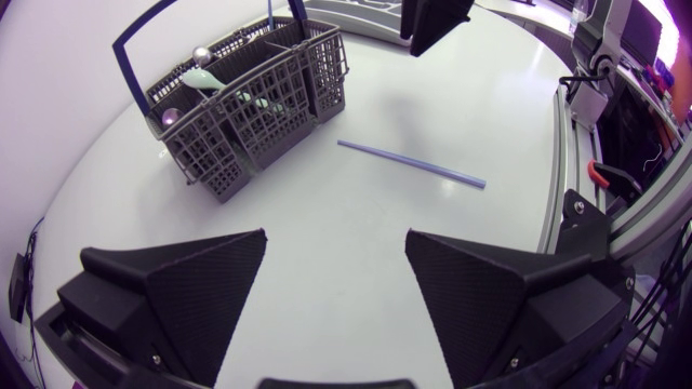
Query: What's the camera's distance to the spot at pixel (423, 215)? No need to be exact.
Result: About 23 cm.
Query: Not the pixel distance, the real one: how far is the spot at pixel (240, 130) from the spot at pixel (493, 236)? No need to be exact.
Result: About 27 cm.
Query: Which object has the greater depth, the spot at pixel (230, 183) or the spot at pixel (367, 65)?
Result: The spot at pixel (367, 65).
Query: Identify the one closer to the camera: the spot at pixel (273, 352) or the spot at pixel (493, 236).
Result: The spot at pixel (273, 352).
Query: How far off is the spot at pixel (230, 183) from the spot at pixel (159, 44)? No need to be exact.
Result: About 59 cm.
Query: The spot at pixel (159, 44) and the spot at pixel (240, 130): which one is nearer to the camera?
Result: The spot at pixel (240, 130).
Query: Kindly provide the distance between the spot at pixel (423, 215) and the spot at pixel (367, 65). No need to be exact.
Result: About 29 cm.
